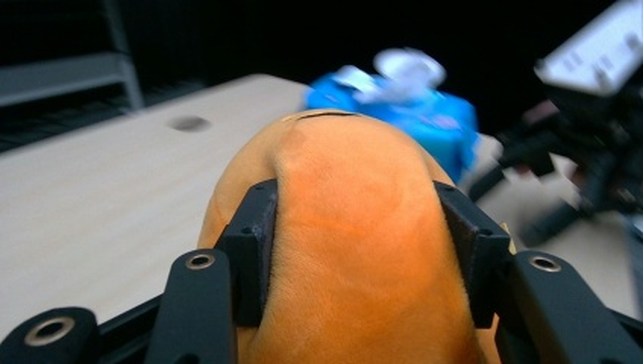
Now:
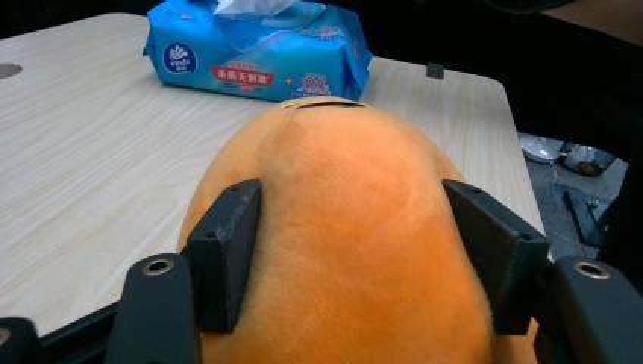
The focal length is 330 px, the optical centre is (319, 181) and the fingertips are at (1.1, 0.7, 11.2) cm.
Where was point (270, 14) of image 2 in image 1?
[397, 102]
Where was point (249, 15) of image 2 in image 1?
[378, 102]
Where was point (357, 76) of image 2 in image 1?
[466, 161]
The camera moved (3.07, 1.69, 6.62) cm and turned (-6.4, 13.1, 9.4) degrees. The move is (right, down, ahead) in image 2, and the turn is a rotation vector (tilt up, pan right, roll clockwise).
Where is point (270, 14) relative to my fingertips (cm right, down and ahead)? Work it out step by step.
In image 1: (397, 102)
Lens distortion: small
With the camera's turn undone = (397, 102) rotated by (6.4, -13.1, -9.4) degrees = (305, 58)
Shift in y = 58 − 14 = 44 px
Pixels from centre = 58 − 181 = -123 px
Depth = (focal length × move down − pixels from centre × move ahead) ÷ shift = (330 × 1.69 − (-123) × 6.62) ÷ 44 = (557.7 − (-814.26)) ÷ 44 = 1371.96 ÷ 44 = 31.2 cm
Right of the camera ≈ -4.7 cm
Down from the camera ≈ -16.0 cm
Offset = (right, down, depth) − fingertips = (-4.7, -16.0, 31.2) − (1.1, 0.7, 11.2) = (-5.8, -16.7, 20.0) cm
Would the fingertips close on that exact spot? no
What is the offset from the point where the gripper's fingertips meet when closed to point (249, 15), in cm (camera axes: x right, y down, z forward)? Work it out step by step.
In image 1: (378, 102)
Lens distortion: small
With the camera's turn undone = (378, 102) rotated by (6.4, -13.1, -9.4) degrees = (286, 60)
Shift in y = 60 − 15 = 45 px
Pixels from centre = 60 − 181 = -121 px
Depth = (focal length × move down − pixels from centre × move ahead) ÷ shift = (330 × 1.69 − (-121) × 6.62) ÷ 45 = (557.7 − (-801.02)) ÷ 45 = 1358.72 ÷ 45 = 30.2 cm
Right of the camera = (x − centre x) × depth ÷ focal length = (249 − 319) × 30.2 ÷ 330 = -6.4 cm
Down from the camera = (y − centre y) × depth ÷ focal length = (15 − 181) × 30.2 ÷ 330 = -15.2 cm
Offset = (right, down, depth) − fingertips = (-6.4, -15.2, 30.2) − (1.1, 0.7, 11.2) = (-7.5, -15.9, 19.0) cm
Would the fingertips close on that exact spot? no
